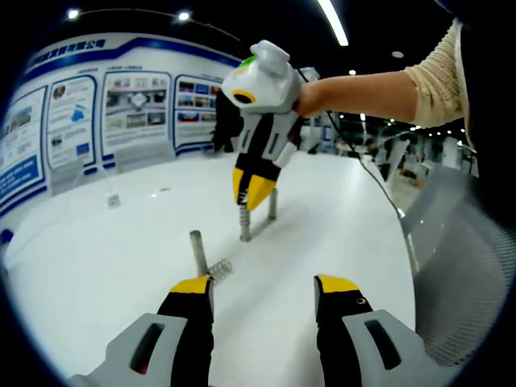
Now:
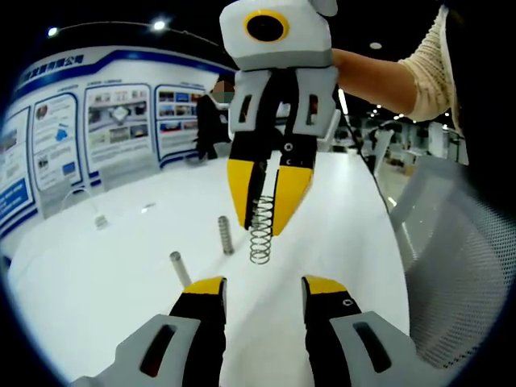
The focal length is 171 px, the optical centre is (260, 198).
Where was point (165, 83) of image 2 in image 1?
[186, 74]
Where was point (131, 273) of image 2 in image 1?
[141, 252]
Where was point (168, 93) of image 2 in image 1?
[188, 83]
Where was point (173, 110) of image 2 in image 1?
[192, 100]
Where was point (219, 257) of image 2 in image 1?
[235, 243]
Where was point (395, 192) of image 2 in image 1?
[405, 203]
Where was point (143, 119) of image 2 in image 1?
[161, 107]
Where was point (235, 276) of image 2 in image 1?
[248, 262]
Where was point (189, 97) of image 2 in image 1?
[208, 89]
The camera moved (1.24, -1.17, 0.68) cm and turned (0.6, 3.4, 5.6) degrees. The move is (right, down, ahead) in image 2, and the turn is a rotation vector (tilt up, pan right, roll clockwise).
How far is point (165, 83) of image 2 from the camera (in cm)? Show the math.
Same point in image 1: (186, 74)
Lens distortion: too large to triangulate
Estimated depth ≈ 172.7 cm
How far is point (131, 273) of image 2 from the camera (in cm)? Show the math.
Same point in image 1: (141, 252)
Lens distortion: too large to triangulate
Estimated depth ≈ 18.0 cm
